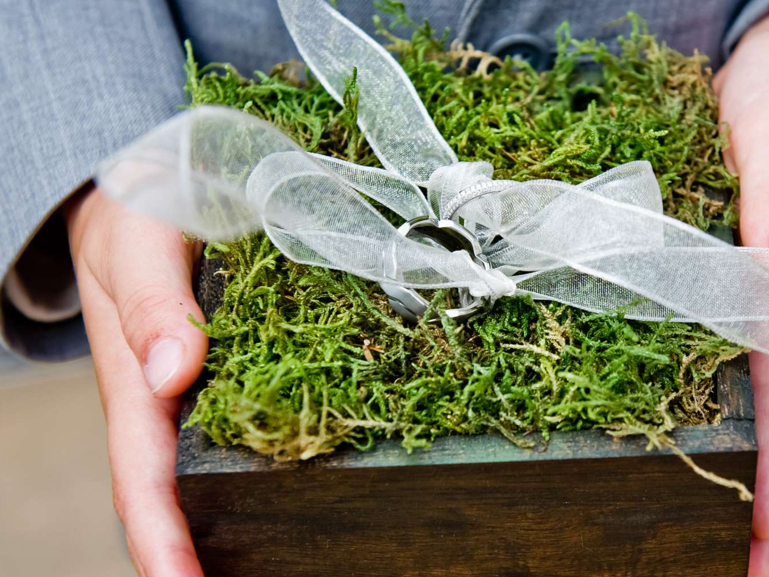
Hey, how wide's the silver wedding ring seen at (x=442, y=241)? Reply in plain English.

The width of the silver wedding ring seen at (x=442, y=241) is 2.4cm.

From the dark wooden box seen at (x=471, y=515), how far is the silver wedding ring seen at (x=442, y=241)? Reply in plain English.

The direct distance between the dark wooden box seen at (x=471, y=515) and the silver wedding ring seen at (x=442, y=241) works out to 6.5cm.

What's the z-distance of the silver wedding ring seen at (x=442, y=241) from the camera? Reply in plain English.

The silver wedding ring seen at (x=442, y=241) sits 34.4cm from the camera.

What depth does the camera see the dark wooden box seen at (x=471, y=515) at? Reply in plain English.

The range from the camera to the dark wooden box seen at (x=471, y=515) is 31.6cm.

